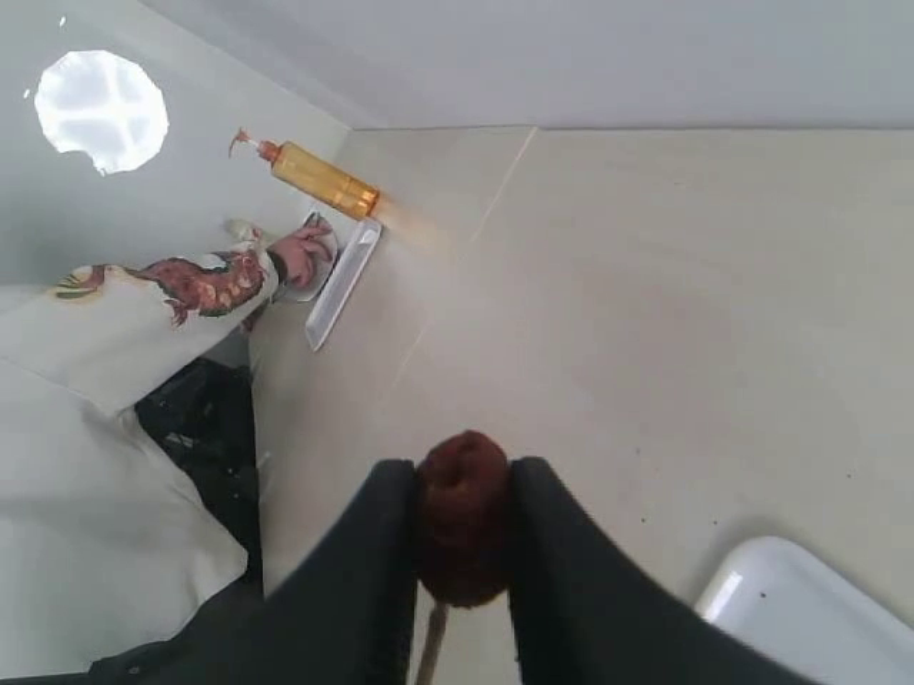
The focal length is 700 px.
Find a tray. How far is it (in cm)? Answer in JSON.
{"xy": [814, 615], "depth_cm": 31.0}
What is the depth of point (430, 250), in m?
0.928
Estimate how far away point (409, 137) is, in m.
1.263
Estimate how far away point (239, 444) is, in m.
1.390
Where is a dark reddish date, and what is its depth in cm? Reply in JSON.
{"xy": [464, 521], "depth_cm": 10.2}
